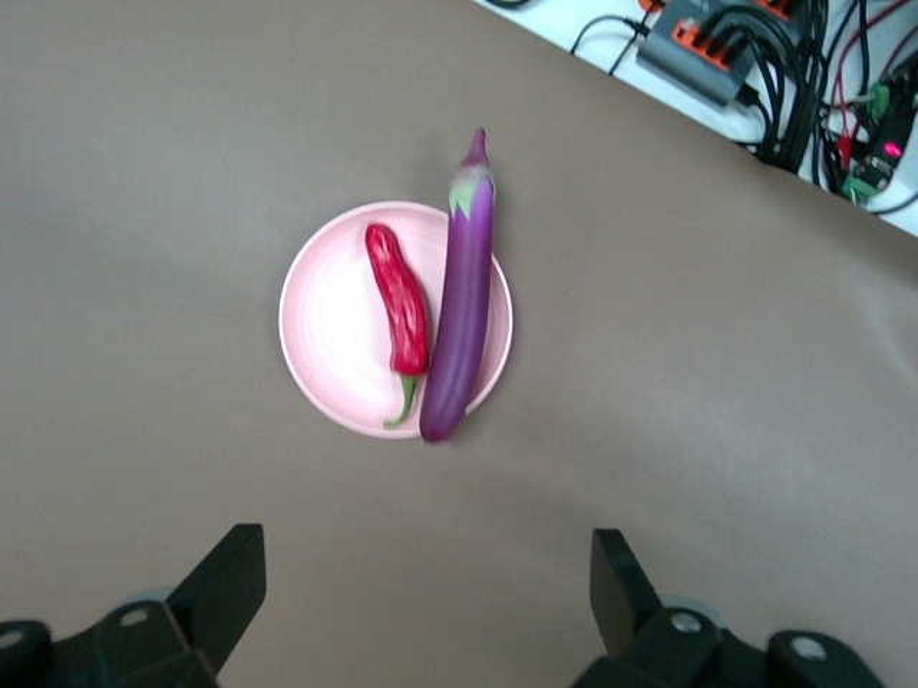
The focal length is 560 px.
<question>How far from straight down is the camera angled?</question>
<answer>Approx. 2°.</answer>
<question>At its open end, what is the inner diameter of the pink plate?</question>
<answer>Approx. 184 mm.</answer>
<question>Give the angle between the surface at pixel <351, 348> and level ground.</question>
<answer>Approx. 1°.</answer>
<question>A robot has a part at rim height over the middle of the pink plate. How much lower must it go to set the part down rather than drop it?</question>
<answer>Approx. 17 mm.</answer>
